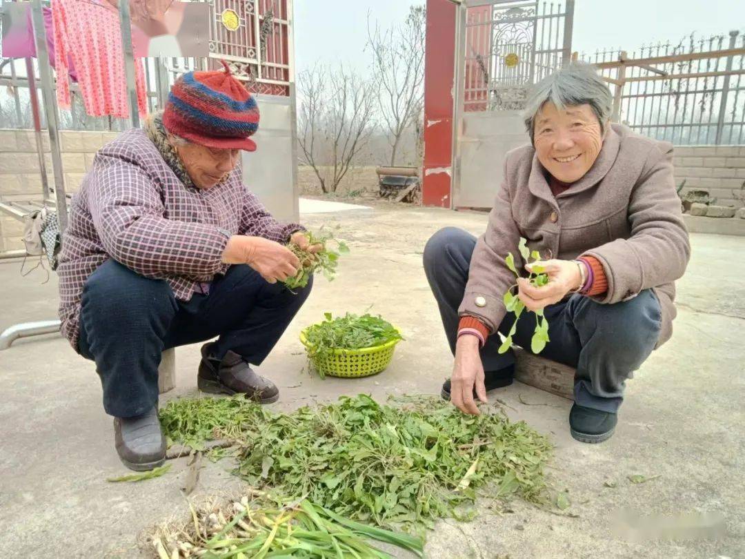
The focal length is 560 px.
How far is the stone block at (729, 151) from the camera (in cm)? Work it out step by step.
Edges: (716, 151), (743, 151)
Real size ≈ 39.0 cm
Size in the image = 743 − 716 = 27 px
Depth = focal length × real size ÷ size in the image = 560 × 39.0 ÷ 27 = 808.9 cm
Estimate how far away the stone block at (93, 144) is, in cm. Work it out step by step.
Edges: (82, 142), (105, 142)
Real size ≈ 21.2 cm
Size in the image = 105 − 82 = 23 px
Depth = focal length × real size ÷ size in the image = 560 × 21.2 ÷ 23 = 516.2 cm
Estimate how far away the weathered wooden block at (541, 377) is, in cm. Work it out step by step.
Edges: (515, 363), (573, 385)
Real size ≈ 24.8 cm
Size in the image = √((573 − 515)² + (385 − 363)²) = 62 px
Depth = focal length × real size ÷ size in the image = 560 × 24.8 ÷ 62 = 224.0 cm
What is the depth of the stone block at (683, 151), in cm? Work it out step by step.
Edges: (673, 146), (697, 147)
Real size ≈ 37.2 cm
Size in the image = √((697 − 673)² + (147 − 146)²) = 24 px
Depth = focal length × real size ÷ size in the image = 560 × 37.2 ÷ 24 = 868.0 cm
